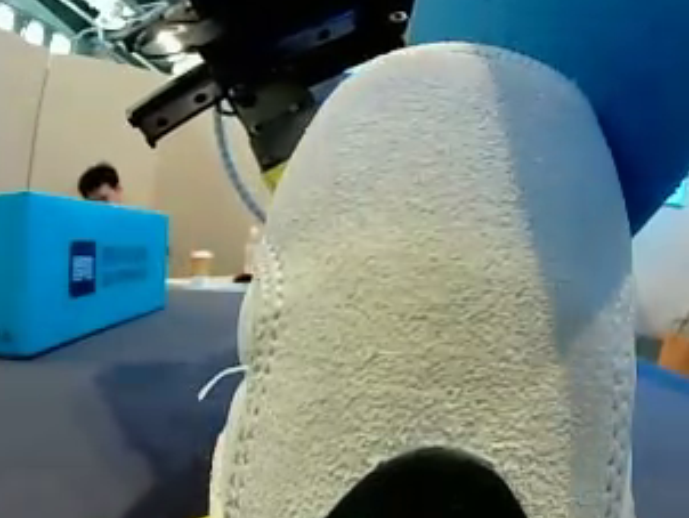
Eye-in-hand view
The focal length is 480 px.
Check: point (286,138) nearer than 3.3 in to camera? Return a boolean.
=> False
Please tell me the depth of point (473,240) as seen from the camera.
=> Around 2.3 in
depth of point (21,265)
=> Around 13.5 in
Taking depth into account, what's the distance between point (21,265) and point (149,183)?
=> Around 98.1 in
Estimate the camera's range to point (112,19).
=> Around 177.9 in
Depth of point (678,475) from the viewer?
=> Around 7.3 in
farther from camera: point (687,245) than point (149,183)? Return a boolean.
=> False
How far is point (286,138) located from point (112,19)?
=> Around 227.2 in
